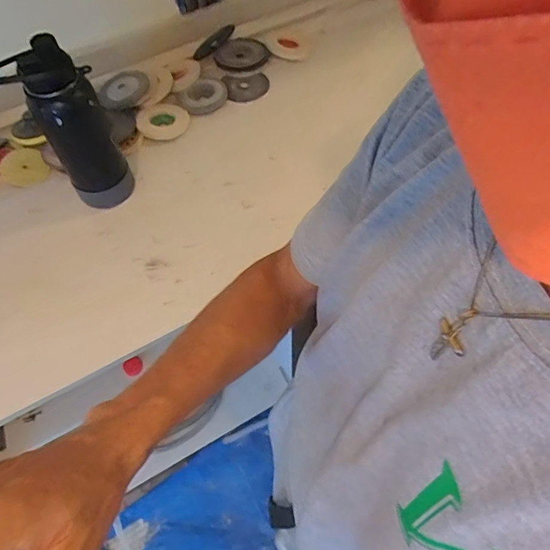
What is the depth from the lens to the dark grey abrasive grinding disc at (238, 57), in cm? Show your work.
Edge pixels: (215, 63), (267, 48)
Actual span across the line of sight ≈ 11.6 cm
Span in the image = √((267 − 215)² + (63 − 48)²) = 54 px
Focal length ≈ 450 px
Distance = focal length × actual span / span in the image = 450 × 11.6 / 54 = 96.7 cm
